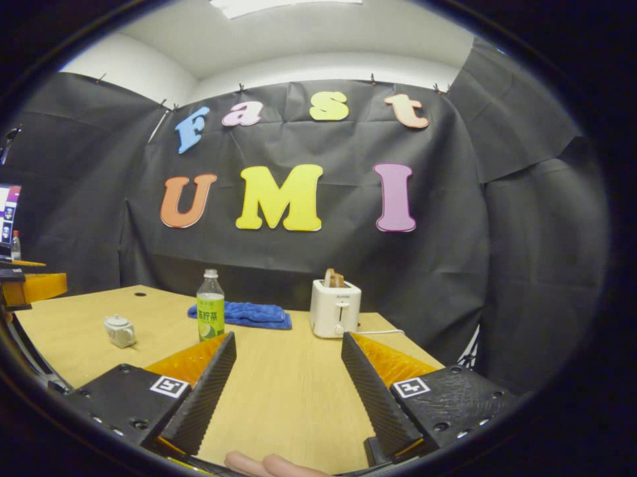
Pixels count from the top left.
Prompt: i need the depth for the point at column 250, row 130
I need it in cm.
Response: 97.5 centimetres.

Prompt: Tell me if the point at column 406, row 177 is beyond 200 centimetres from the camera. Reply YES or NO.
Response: NO.

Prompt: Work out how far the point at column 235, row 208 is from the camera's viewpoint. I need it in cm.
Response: 90.2 centimetres.

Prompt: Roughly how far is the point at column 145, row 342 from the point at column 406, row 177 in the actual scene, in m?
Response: 1.068 metres.

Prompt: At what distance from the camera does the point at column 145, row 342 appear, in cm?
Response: 32.9 centimetres.

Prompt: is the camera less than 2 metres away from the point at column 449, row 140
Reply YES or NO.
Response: YES.

